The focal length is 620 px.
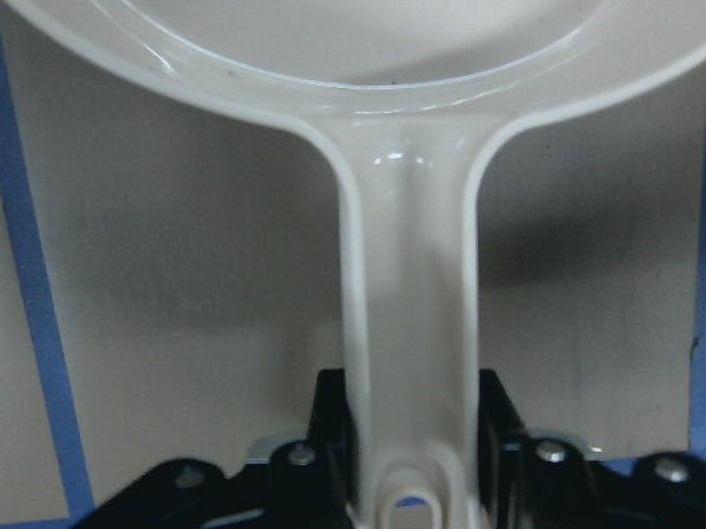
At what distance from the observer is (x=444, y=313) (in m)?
0.14

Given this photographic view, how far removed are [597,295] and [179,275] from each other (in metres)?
0.15

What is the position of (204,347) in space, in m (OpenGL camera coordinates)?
(-0.052, -0.029, -0.215)

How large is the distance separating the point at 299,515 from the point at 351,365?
0.05 metres

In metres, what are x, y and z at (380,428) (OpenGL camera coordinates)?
(0.006, -0.038, -0.142)

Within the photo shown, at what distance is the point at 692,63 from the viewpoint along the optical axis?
14.9 centimetres

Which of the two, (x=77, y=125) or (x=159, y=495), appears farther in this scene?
(x=77, y=125)

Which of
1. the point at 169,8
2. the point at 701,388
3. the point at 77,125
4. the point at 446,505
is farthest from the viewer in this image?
the point at 701,388

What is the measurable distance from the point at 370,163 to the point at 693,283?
0.15 meters

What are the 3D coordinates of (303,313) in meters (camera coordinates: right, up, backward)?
(-0.017, -0.017, -0.215)

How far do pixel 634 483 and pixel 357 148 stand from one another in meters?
0.09

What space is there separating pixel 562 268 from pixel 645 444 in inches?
3.05

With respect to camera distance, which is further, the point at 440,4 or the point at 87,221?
the point at 87,221

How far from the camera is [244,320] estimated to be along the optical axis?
0.21m

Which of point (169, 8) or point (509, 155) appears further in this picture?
point (509, 155)

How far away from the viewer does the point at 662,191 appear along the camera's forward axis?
0.718ft

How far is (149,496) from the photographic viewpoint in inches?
3.84

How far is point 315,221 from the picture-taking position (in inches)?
8.33

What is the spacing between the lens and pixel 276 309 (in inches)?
8.45

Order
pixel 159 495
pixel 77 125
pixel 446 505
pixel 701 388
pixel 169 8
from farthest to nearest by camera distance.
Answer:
pixel 701 388, pixel 77 125, pixel 169 8, pixel 446 505, pixel 159 495

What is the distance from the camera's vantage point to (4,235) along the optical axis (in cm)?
20.5

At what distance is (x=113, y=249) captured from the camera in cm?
20.8

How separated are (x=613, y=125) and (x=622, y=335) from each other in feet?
0.25
